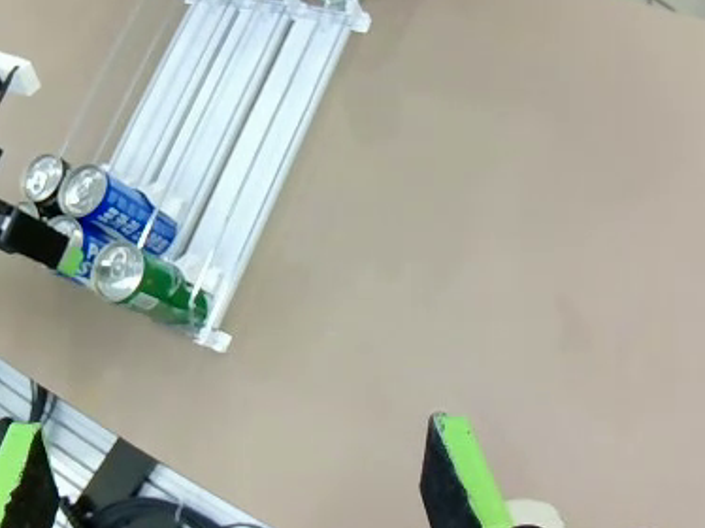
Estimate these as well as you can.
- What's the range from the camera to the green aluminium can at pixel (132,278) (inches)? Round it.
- About 22 in
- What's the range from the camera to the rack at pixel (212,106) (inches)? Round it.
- About 29 in
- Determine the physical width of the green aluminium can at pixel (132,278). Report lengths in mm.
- About 46 mm
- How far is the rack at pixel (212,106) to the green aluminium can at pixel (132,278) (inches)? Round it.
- About 10 in
